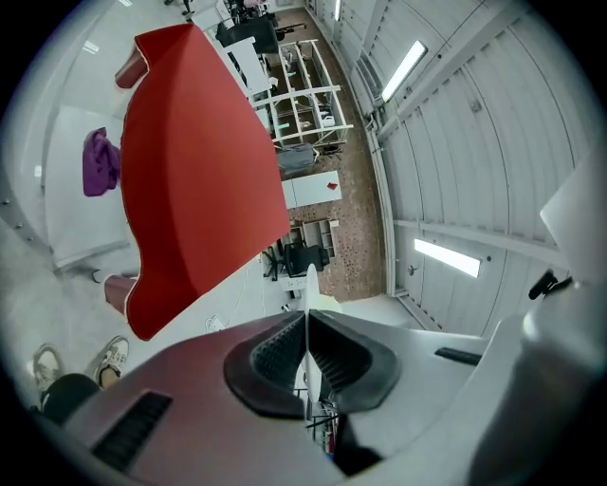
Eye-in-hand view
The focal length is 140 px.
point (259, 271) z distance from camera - 2.00 m
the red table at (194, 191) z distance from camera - 0.17 m
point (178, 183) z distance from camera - 0.14 m
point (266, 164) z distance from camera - 0.58 m
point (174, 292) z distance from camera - 0.14 m
